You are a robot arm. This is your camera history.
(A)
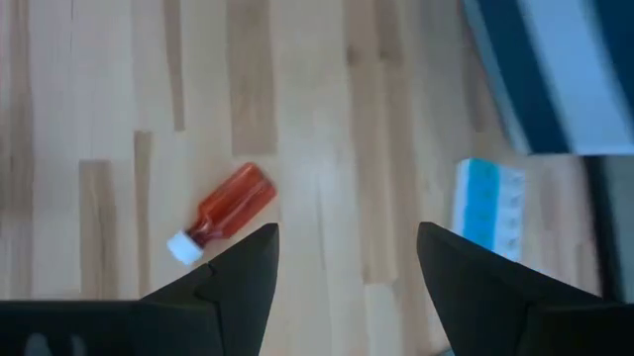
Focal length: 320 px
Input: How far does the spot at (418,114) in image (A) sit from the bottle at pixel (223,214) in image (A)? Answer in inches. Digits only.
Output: 10.4
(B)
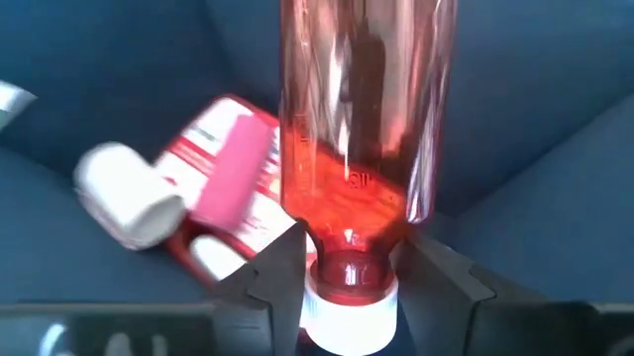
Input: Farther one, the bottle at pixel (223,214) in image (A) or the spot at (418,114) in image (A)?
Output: spot at (418,114) in image (A)
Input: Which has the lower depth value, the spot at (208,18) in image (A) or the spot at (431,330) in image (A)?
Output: spot at (208,18) in image (A)
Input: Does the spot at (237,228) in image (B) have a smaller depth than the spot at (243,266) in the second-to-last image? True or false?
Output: False.
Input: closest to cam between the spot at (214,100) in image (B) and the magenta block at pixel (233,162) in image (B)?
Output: magenta block at pixel (233,162) in image (B)
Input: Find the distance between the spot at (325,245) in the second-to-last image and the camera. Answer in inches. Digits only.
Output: 13.7
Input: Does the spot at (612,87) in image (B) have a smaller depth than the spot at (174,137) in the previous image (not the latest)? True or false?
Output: True.
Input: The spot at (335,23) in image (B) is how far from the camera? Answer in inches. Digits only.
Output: 3.0
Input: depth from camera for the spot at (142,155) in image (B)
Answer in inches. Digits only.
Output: 13.2
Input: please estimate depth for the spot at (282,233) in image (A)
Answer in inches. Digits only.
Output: 13.1
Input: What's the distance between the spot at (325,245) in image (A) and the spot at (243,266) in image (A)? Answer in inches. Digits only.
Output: 11.0
